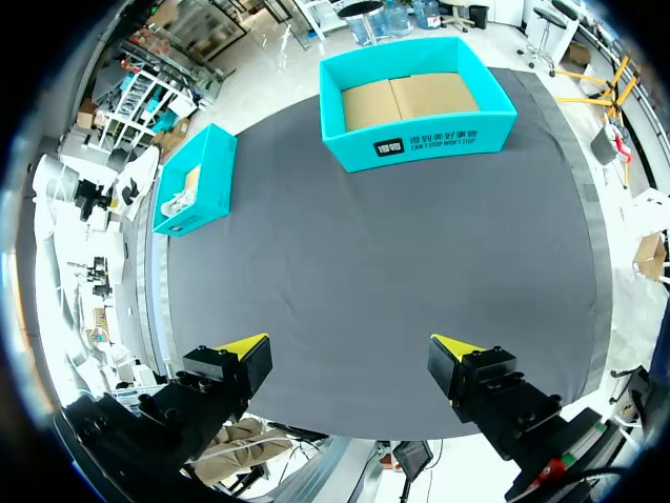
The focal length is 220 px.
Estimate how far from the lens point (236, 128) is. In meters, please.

1.942 m or so.

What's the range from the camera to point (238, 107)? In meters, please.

I'd say 2.015 m.

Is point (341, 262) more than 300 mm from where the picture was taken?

Yes

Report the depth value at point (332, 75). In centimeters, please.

46.2 cm from the camera.

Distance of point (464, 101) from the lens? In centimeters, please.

39.4 cm from the camera.

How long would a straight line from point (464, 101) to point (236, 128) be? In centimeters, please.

Best guess: 228.2 cm.

